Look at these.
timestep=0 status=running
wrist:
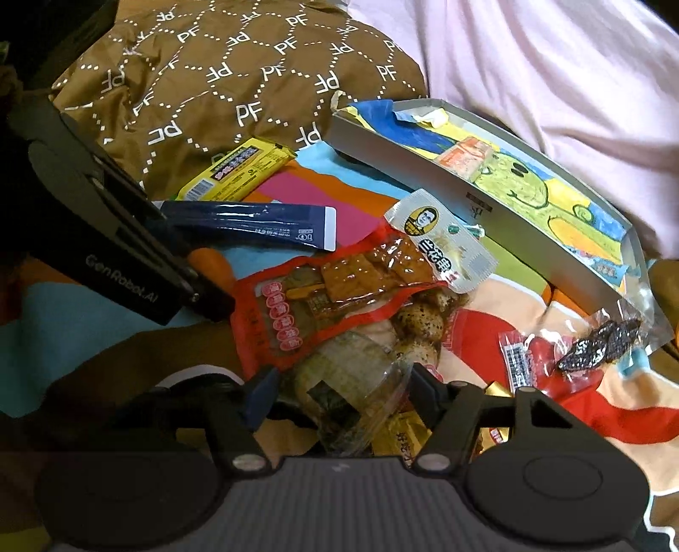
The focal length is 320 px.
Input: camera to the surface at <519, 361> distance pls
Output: 17 centimetres
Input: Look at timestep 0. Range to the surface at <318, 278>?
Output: 20 centimetres
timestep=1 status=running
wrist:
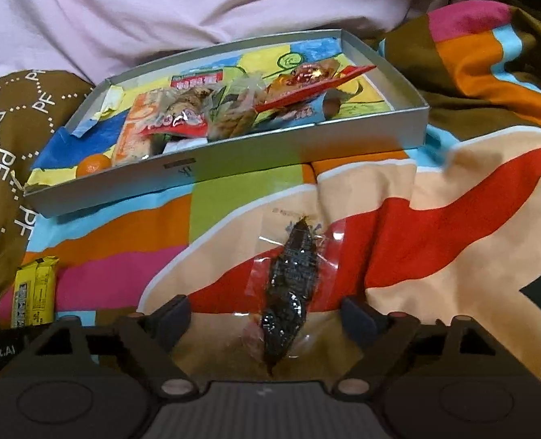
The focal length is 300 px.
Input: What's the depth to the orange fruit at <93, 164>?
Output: 21 centimetres
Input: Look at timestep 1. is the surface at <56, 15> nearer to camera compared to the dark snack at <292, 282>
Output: No
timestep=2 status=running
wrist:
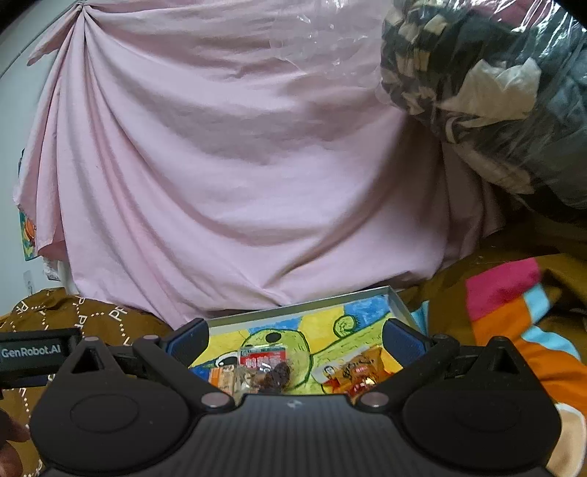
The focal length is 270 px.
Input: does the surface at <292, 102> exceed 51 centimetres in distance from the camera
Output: No
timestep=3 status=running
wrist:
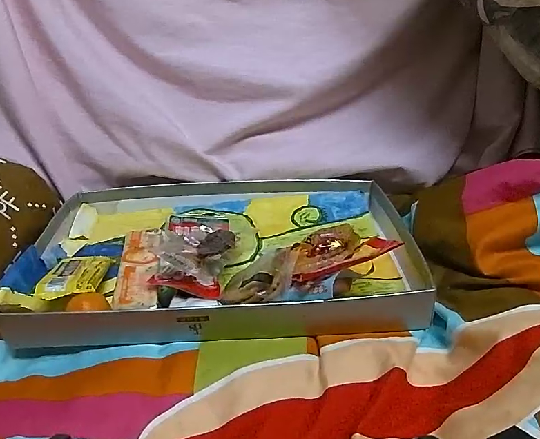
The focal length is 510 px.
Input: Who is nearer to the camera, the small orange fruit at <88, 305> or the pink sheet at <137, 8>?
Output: The small orange fruit
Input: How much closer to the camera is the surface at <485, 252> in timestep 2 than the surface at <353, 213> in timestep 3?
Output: 24 centimetres
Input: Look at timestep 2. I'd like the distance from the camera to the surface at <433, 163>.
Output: 42 centimetres
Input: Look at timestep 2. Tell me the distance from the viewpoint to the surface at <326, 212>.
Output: 40 centimetres
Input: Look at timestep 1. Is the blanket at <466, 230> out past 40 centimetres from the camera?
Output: No
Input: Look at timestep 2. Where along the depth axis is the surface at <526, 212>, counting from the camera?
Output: 36 centimetres
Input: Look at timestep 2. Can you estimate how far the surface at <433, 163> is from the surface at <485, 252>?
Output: 19 centimetres
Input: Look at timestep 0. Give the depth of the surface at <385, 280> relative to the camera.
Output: 19 centimetres
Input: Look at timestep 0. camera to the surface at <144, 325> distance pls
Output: 15 centimetres
